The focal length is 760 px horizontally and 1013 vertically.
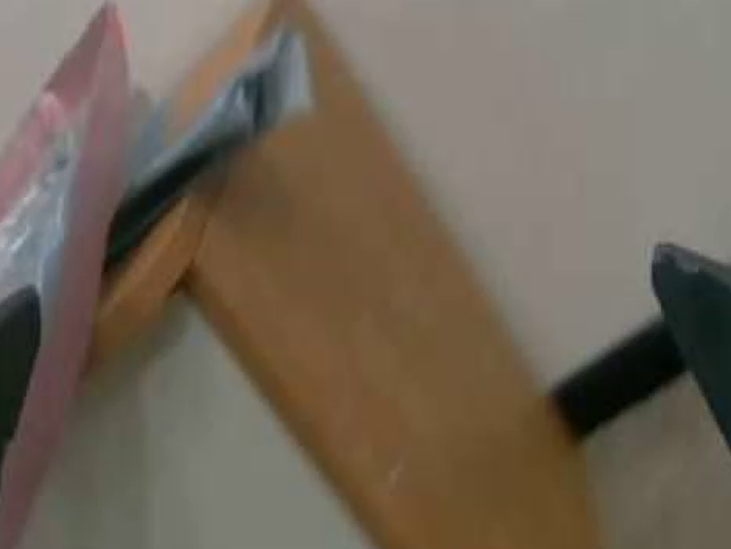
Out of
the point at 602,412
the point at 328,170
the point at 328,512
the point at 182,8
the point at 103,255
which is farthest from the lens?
the point at 602,412

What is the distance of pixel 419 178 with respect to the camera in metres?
0.658

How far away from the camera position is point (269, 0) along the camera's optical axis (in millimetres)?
553

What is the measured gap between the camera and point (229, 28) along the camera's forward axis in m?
0.617

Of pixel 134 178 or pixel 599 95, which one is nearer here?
pixel 134 178

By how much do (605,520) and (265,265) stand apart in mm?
430

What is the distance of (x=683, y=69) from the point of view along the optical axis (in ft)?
2.051

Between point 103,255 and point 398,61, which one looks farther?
point 398,61

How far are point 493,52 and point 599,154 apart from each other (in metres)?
0.115

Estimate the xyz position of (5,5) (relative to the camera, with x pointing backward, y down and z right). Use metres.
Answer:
(-0.617, -0.176, -0.314)

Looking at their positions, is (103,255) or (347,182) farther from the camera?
(347,182)

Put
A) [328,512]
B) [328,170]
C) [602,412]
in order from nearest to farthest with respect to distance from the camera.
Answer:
[328,512], [328,170], [602,412]

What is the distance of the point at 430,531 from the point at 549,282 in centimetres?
33.0

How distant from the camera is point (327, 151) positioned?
0.503 meters

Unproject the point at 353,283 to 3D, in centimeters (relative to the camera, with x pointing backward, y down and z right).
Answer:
(-45.5, 0.3, -0.8)

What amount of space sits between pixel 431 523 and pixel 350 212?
0.158 metres

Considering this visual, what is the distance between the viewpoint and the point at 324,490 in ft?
1.246

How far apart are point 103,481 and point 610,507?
47.0cm

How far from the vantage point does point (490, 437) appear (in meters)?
0.544

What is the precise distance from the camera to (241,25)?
57.9cm

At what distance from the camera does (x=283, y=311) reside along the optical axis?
0.373 meters

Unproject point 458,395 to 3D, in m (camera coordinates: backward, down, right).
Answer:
(-0.525, 0.061, 0.061)

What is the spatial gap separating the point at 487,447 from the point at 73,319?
1.044 feet
